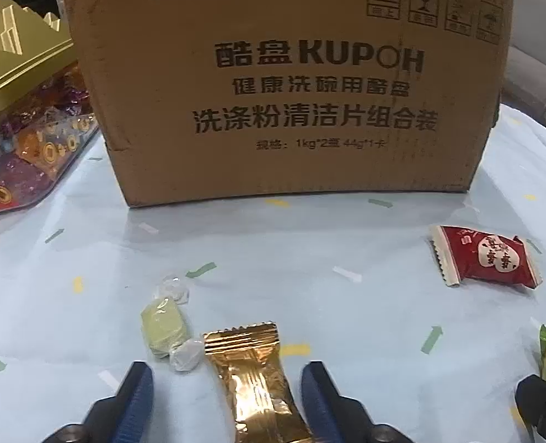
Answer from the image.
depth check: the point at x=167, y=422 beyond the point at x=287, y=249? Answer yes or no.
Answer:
no
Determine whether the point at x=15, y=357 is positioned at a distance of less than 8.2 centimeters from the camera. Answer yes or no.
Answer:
no
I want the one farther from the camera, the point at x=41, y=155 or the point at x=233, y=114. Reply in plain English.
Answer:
Depth comparison of the point at x=41, y=155 and the point at x=233, y=114: the farther is the point at x=41, y=155.
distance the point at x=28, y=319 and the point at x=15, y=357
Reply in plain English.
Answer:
The distance from the point at x=28, y=319 to the point at x=15, y=357 is 2.3 centimeters.
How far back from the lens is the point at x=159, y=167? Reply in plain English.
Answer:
Seen from the camera, the point at x=159, y=167 lies at a depth of 18.2 centimeters.
